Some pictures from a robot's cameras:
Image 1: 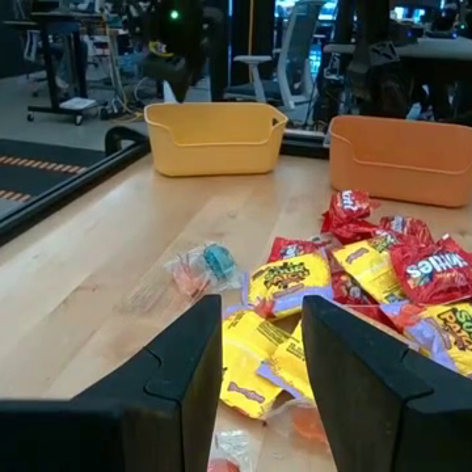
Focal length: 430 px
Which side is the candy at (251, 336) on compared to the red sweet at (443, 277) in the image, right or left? left
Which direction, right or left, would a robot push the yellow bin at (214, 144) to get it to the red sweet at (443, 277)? right
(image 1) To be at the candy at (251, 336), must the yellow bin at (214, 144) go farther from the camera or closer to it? closer
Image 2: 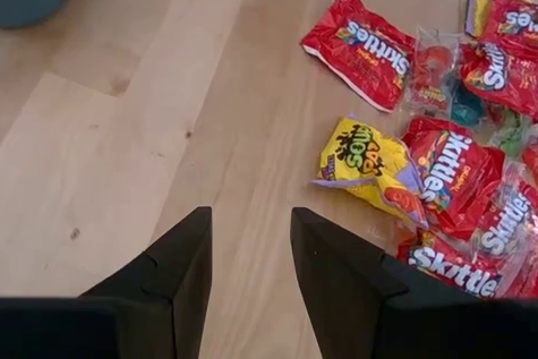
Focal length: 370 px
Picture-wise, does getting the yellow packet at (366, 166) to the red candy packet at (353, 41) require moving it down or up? up
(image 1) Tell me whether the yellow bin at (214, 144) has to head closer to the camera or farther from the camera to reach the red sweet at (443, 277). closer
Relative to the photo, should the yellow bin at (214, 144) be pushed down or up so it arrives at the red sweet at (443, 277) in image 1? down
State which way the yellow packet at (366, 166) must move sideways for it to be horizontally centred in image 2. left
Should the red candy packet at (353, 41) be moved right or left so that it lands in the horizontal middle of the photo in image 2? left
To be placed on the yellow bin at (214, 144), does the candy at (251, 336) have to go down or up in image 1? up
